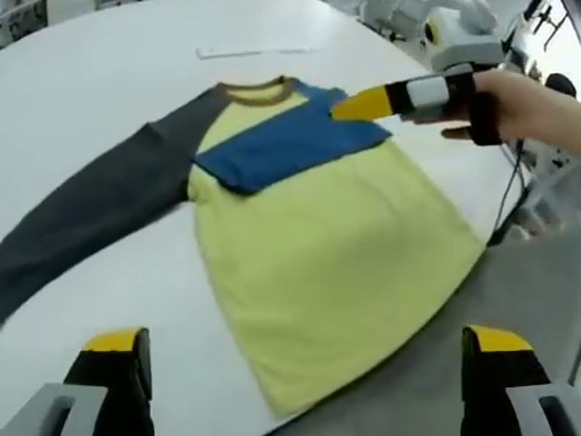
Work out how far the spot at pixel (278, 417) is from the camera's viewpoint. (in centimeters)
19.2 cm
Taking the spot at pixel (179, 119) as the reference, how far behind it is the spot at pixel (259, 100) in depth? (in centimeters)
6.2 cm
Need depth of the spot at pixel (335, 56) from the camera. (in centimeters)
60.3 cm
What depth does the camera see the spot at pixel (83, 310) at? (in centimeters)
19.6 cm
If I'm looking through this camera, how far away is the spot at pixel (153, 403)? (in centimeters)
17.3 cm
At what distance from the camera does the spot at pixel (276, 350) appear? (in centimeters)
22.5 cm
